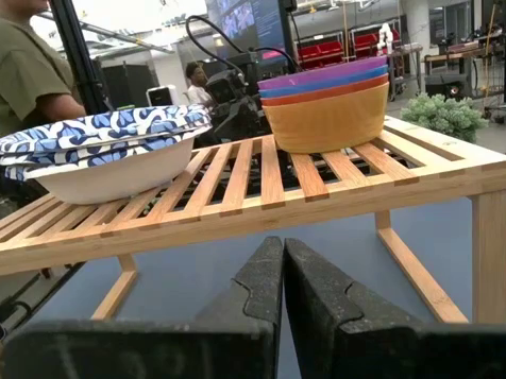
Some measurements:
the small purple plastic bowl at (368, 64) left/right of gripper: right
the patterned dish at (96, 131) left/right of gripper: left
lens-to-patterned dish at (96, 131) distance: 253 millimetres
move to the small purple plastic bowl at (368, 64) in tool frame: right 80 millimetres, up 56 millimetres, forward 192 millimetres
